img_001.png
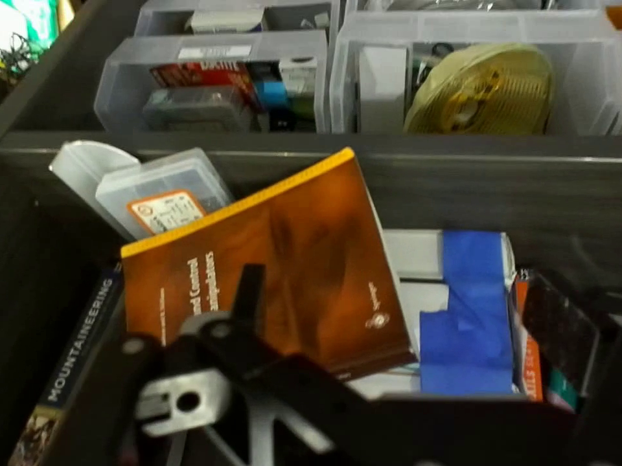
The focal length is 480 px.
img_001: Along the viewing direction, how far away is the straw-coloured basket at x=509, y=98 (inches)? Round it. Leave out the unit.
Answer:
22
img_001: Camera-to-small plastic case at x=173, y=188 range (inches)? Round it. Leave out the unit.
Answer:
15
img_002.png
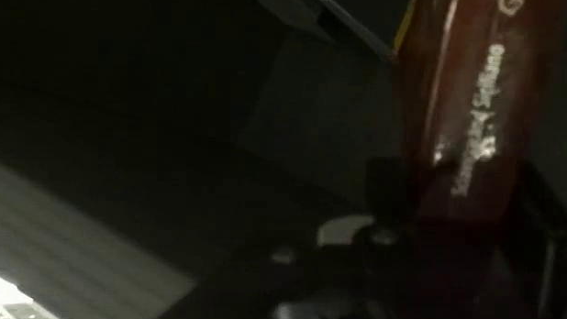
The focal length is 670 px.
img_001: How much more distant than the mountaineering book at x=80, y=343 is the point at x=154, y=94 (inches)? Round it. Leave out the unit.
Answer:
4
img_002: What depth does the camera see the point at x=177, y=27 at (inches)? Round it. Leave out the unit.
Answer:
17
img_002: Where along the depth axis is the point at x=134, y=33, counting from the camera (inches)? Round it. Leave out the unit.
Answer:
16
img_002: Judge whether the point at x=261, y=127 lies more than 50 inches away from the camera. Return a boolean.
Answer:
false
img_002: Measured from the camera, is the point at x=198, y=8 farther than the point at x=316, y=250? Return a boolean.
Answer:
true
